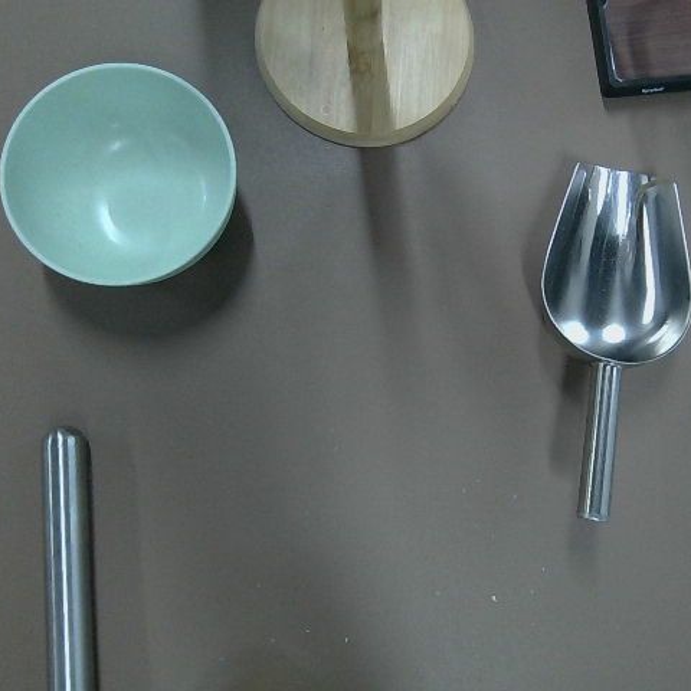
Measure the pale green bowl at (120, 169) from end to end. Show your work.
Physical span ~ 13.3 cm
Edges: (0, 174), (235, 174)
Span in the image = 235 - 0 = 235 px
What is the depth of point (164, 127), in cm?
42.8
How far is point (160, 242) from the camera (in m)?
0.434
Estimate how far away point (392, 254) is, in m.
0.451
